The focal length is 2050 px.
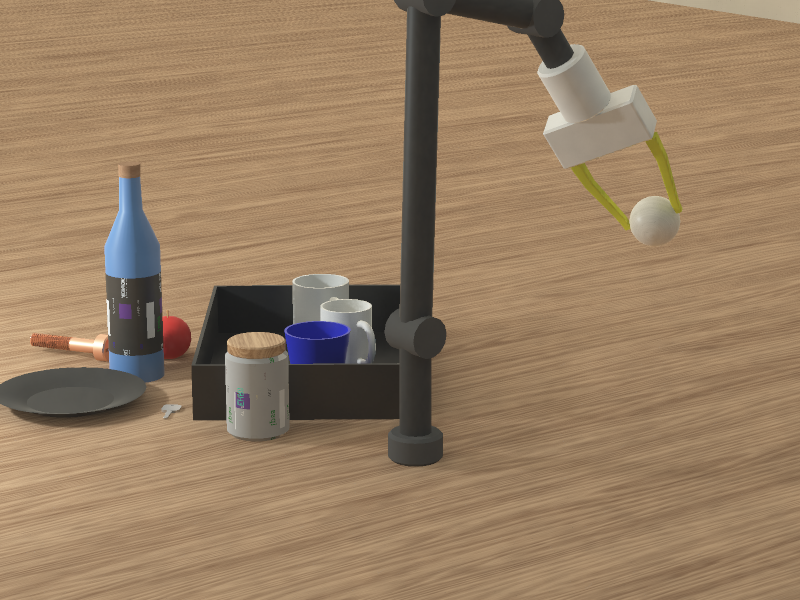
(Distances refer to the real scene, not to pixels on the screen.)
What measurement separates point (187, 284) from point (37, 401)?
2.077 feet

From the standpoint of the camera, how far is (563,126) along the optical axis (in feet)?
8.622

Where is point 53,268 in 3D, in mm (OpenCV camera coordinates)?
(-581, -53, 3438)

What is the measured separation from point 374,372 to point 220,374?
0.200 meters

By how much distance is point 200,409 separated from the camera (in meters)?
2.671

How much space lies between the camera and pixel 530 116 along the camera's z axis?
4792 millimetres

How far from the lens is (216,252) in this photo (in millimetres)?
3542

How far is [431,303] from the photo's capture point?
2474 millimetres

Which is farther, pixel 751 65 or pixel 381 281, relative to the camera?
pixel 751 65

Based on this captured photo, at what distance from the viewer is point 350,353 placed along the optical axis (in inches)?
111.43

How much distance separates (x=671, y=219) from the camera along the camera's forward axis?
105.66 inches

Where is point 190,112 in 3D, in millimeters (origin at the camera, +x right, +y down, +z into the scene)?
(-496, -444, 4852)

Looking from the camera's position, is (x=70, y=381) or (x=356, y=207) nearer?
(x=70, y=381)

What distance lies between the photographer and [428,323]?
246.3 cm

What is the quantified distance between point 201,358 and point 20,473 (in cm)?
35.7

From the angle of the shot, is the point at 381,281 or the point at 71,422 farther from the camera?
the point at 381,281

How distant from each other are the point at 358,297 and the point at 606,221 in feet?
2.798
